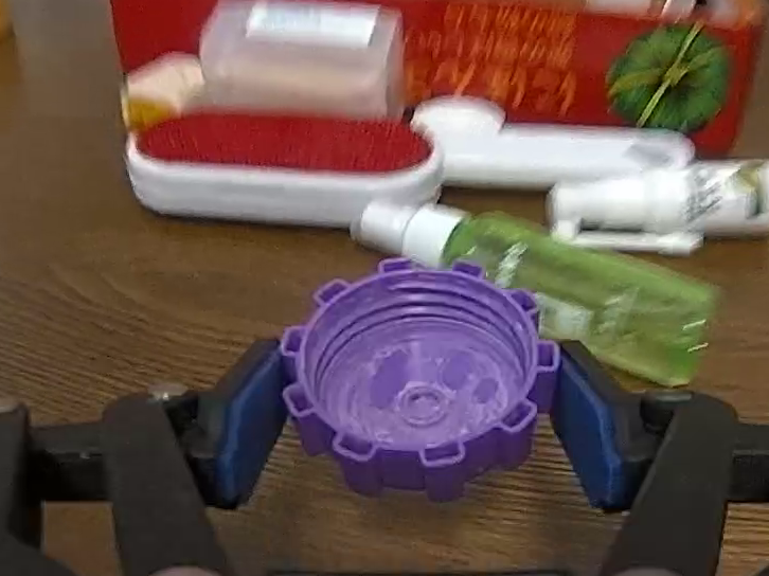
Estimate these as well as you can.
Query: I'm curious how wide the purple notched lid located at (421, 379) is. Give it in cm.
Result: 4.4 cm
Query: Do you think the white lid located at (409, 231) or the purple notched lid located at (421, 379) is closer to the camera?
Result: the purple notched lid
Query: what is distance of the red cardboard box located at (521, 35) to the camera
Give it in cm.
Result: 35.6 cm
